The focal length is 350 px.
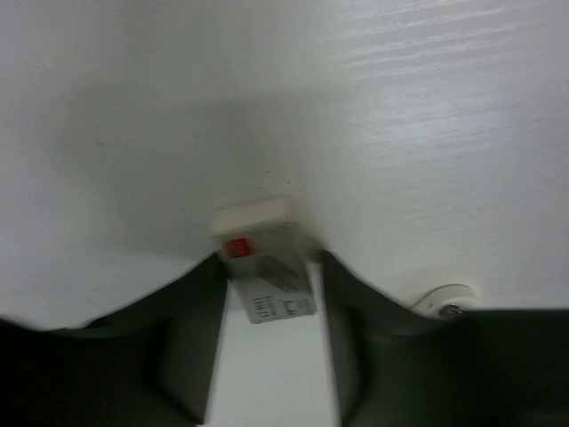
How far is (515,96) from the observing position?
0.363ft

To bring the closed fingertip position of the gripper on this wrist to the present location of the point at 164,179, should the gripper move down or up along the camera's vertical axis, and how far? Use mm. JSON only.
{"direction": "up", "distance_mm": 31}

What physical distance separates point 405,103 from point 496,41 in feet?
0.097

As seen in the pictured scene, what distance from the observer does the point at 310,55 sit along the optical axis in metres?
0.101

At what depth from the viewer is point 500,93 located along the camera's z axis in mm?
110

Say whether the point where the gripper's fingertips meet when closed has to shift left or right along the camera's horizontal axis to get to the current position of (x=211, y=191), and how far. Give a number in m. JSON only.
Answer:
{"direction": "left", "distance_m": 0.022}

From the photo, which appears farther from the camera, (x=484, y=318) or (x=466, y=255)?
(x=466, y=255)

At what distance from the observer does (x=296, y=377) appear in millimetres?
210

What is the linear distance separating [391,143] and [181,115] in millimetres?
70

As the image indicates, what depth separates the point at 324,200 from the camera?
0.435 ft

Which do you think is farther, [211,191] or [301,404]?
[301,404]

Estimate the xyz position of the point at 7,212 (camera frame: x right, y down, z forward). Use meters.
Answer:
(-0.107, -0.001, 0.131)

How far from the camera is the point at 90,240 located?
0.141 meters

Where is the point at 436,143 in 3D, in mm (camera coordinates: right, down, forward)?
(51, -24, 120)

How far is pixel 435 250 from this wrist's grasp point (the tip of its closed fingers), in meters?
0.071

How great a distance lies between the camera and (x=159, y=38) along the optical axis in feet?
0.320

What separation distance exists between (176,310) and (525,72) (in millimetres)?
123

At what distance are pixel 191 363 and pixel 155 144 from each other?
0.070 meters

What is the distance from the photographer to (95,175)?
12.3 cm

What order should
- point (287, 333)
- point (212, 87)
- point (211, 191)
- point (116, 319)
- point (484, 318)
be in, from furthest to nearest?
point (287, 333) > point (211, 191) > point (212, 87) > point (116, 319) > point (484, 318)

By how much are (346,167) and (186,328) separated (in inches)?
2.93

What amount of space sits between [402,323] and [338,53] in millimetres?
76

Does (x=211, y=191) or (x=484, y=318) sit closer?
(x=484, y=318)

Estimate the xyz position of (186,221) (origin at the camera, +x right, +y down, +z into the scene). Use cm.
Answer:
(-4.0, 0.3, 13.6)

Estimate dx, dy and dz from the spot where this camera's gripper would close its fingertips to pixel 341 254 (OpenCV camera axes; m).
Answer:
(0.030, -0.001, 0.001)

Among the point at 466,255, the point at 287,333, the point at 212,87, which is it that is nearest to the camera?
the point at 212,87

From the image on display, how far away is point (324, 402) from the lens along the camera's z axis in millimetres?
230
